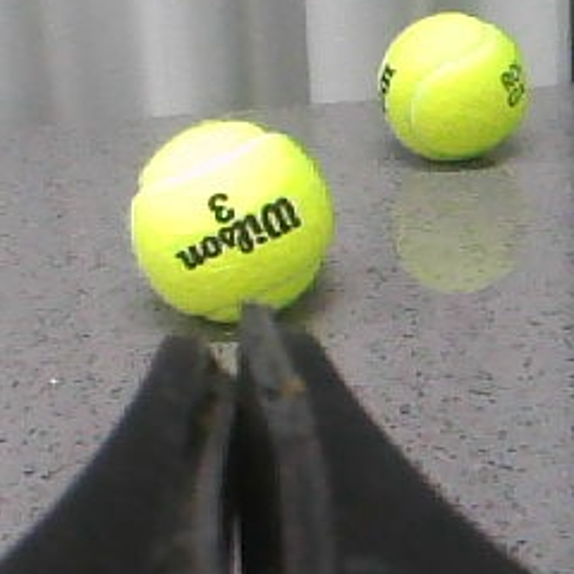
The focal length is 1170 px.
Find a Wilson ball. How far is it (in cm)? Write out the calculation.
Location: (230, 223)
Endpoints: (200, 316), (263, 127)
Apparent span = sqrt((263 - 200)**2 + (316 - 127)**2) = 199 px
Real span ~ 6.6 cm
Depth = focal length * real span / apparent span = 1170 * 6.6 / 199 = 38.8 cm
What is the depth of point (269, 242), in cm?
37.1
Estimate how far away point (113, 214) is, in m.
0.519
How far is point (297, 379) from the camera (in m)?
0.104
